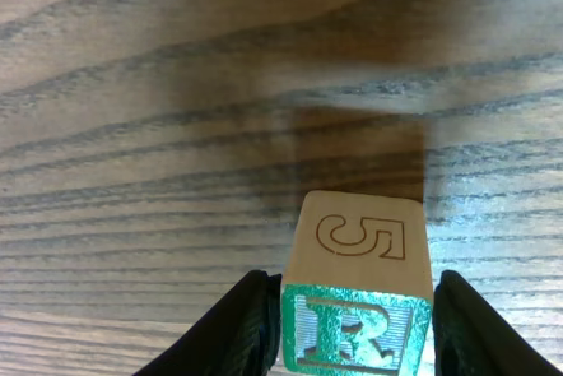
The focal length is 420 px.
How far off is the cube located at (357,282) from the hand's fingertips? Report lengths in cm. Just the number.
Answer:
1.6
